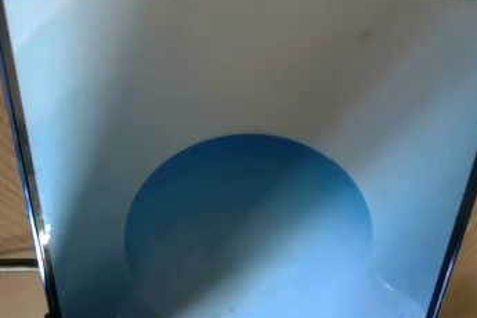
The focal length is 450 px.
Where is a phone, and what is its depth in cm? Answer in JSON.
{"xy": [257, 90], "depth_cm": 6.7}
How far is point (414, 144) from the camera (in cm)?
7.1
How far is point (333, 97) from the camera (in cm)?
6.8
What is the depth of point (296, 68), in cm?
6.6
